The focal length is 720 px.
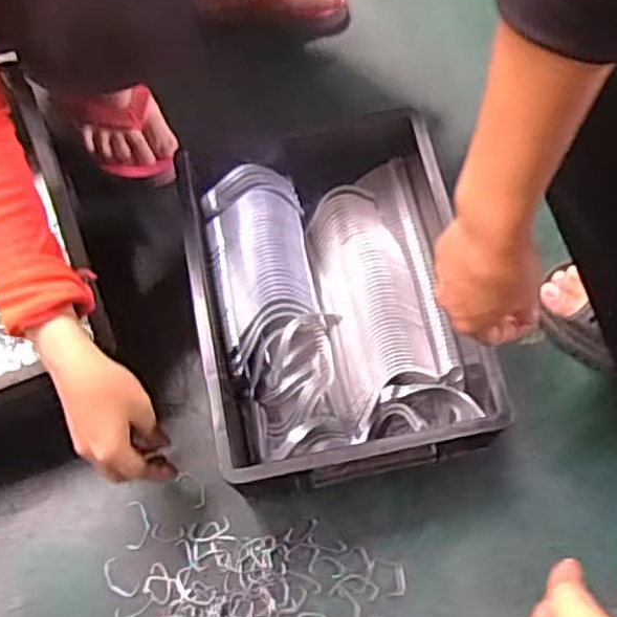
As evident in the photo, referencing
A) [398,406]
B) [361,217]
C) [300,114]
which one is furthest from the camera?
[300,114]

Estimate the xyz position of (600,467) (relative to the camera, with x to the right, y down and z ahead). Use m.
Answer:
(0.291, 0.159, 0.696)

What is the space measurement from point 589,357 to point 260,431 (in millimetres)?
337

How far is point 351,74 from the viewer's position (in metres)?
0.880

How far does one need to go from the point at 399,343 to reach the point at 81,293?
0.916 feet

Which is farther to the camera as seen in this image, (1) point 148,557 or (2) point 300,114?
(2) point 300,114

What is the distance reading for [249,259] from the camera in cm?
69.7

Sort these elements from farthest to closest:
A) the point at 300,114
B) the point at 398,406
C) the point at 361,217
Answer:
1. the point at 300,114
2. the point at 361,217
3. the point at 398,406

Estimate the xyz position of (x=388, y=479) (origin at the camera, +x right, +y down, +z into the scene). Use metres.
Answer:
(0.079, 0.168, 0.706)

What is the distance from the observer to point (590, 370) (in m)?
0.722

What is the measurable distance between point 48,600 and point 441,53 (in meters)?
0.751

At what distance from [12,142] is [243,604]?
1.415 feet

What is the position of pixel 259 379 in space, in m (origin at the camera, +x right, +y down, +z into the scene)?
(-0.045, 0.067, 0.686)

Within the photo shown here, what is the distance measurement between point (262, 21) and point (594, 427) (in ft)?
1.964

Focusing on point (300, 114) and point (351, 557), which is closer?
point (351, 557)

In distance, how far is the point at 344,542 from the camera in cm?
67.9

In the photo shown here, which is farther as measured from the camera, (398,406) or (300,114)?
(300,114)

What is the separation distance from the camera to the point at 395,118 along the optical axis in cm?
72.3

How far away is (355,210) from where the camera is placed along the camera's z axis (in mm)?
730

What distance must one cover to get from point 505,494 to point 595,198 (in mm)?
334

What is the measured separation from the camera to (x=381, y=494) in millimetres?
700

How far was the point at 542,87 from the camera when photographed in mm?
325

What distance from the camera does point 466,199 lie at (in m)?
0.396
